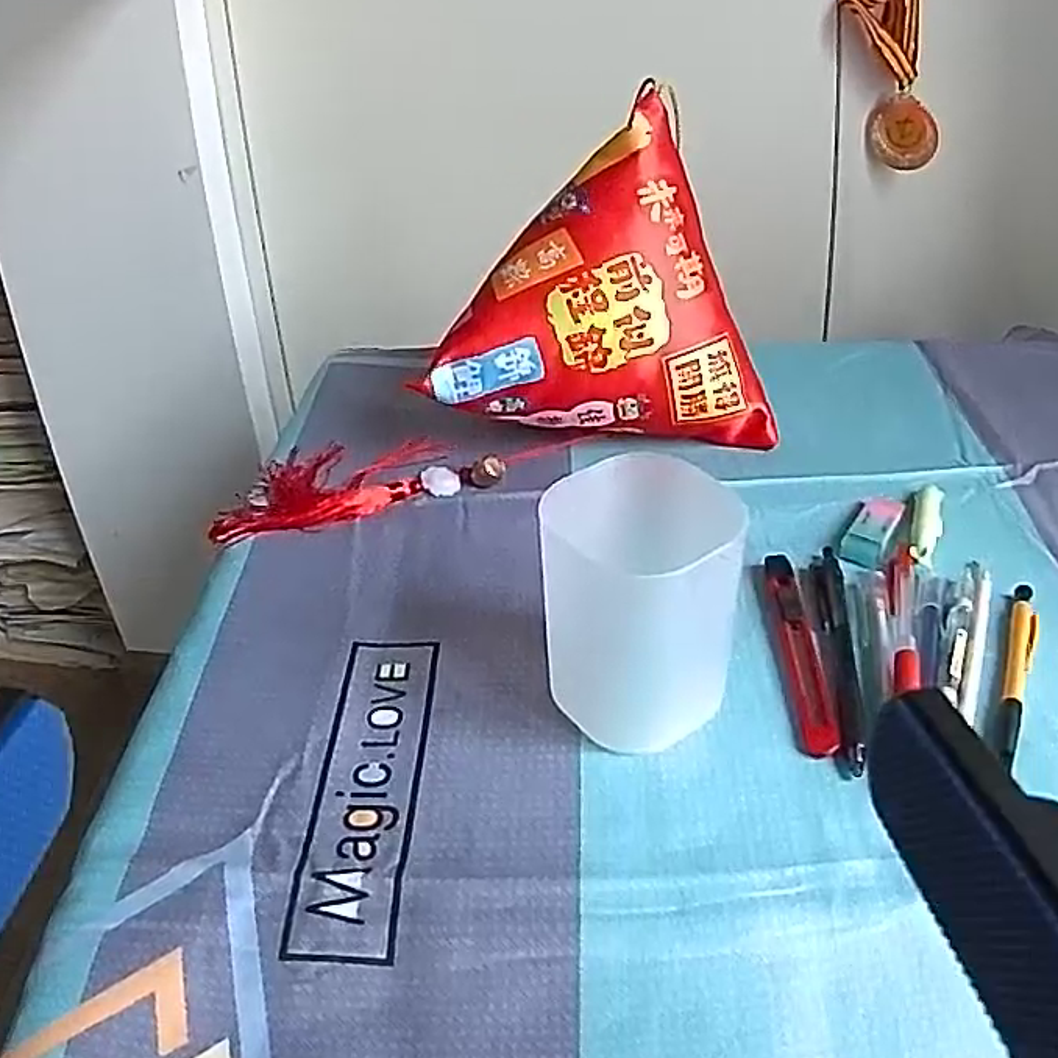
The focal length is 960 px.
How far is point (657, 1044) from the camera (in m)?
0.248
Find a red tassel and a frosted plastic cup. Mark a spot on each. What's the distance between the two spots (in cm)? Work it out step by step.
Red tassel: at (308, 493), depth ≈ 52.1 cm
Frosted plastic cup: at (643, 603), depth ≈ 32.1 cm
Gap across the image ≈ 15.3 cm
Depth gap = 52.1 - 32.1 = 20.0 cm
Straight-line distance = sqrt(gap across the image^2 + depth gap^2) = sqrt(15.3^2 + 20.0^2) = 25.2 cm
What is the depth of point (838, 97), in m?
0.746
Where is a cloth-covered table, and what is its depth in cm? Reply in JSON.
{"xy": [511, 1044], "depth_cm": 25.3}
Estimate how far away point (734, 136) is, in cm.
77.3
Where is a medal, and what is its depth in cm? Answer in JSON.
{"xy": [904, 127], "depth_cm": 73.8}
